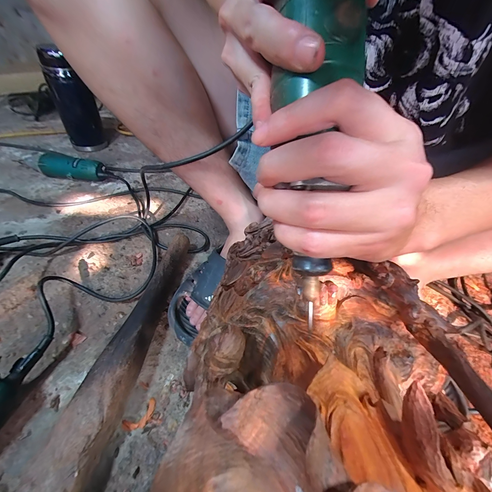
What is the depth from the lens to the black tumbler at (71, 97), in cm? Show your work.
Edge pixels: (51, 44), (94, 151)
Actual size parallel to the image plane ≈ 33.9 cm
Size in the image = √((94 - 51)² + (151 - 44)²) = 115 px
Focal length ≈ 240 px
Depth = focal length · actual size / size in the image = 240 · 33.9 / 115 = 70.7 cm
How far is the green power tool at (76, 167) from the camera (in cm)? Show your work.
Edge pixels: (37, 163), (106, 175)
Actual size parallel to the image plane ≈ 17.4 cm
Size in the image = √((106 - 37)² + (175 - 163)²) = 70 px
Depth = focal length · actual size / size in the image = 240 · 17.4 / 70 = 59.7 cm
